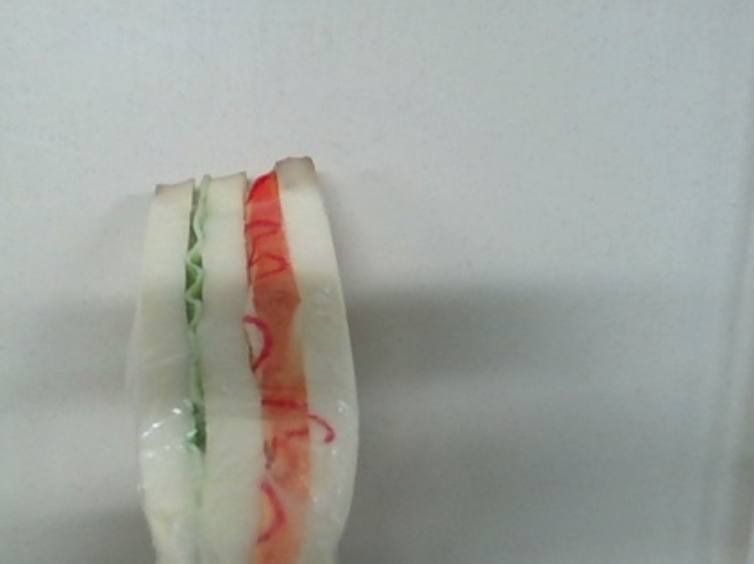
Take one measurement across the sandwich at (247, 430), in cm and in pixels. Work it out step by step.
Physical size ~ 4.5 cm
Edge pixels: (138, 439), (358, 421)
Size in the image = sqrt((358 - 138)**2 + (439 - 421)**2) = 221 px
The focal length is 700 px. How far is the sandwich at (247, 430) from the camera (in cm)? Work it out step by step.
Depth = focal length * physical size / size in the image = 700 * 4.5 / 221 = 14.3 cm
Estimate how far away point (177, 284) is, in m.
0.168
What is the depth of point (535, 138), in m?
0.217
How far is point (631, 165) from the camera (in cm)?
22.2
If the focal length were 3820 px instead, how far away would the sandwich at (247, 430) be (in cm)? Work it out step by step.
Depth = focal length * physical size / size in the image = 3820 * 4.5 / 221 = 77.8 cm
